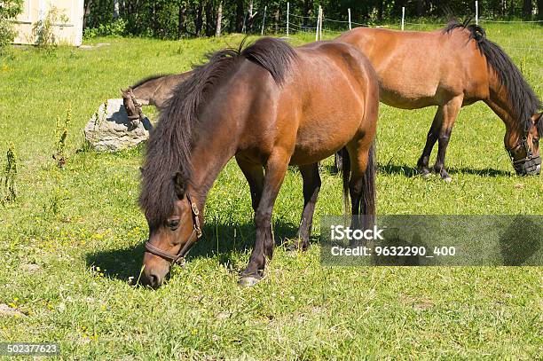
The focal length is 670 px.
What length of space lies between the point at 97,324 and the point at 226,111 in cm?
183

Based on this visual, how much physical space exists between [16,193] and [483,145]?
773cm

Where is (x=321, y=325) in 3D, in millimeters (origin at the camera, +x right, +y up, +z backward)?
(334, -968, -4477)

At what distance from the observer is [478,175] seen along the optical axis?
959cm

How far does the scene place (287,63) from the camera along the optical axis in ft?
18.3

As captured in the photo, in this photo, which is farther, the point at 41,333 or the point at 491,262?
the point at 491,262

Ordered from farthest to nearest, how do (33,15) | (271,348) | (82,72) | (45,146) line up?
(33,15) > (82,72) > (45,146) > (271,348)

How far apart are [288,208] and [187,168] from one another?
2621 mm

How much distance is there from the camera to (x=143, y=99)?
11.2 m

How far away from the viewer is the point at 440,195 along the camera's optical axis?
840 cm

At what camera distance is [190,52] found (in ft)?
76.7

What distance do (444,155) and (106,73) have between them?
500 inches

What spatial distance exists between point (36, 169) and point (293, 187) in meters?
3.68

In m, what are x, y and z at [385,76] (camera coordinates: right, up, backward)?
(1.63, 1.49, -9.63)

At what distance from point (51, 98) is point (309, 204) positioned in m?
11.2

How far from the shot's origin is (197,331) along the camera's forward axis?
170 inches

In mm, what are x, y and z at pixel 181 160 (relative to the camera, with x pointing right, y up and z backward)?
(-659, 143, -4926)

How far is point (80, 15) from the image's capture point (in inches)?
1024

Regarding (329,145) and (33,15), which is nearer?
(329,145)

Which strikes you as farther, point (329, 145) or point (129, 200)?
point (129, 200)

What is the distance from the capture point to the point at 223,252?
6.15 metres

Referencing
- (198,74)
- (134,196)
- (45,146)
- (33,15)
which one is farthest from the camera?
(33,15)

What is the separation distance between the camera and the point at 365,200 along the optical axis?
6727 mm
